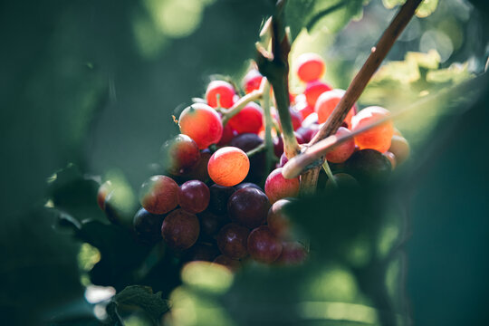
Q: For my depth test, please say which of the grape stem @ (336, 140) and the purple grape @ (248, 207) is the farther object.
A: the purple grape
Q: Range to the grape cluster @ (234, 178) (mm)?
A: 202 millimeters
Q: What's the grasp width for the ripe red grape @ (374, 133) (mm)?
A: 17 millimeters
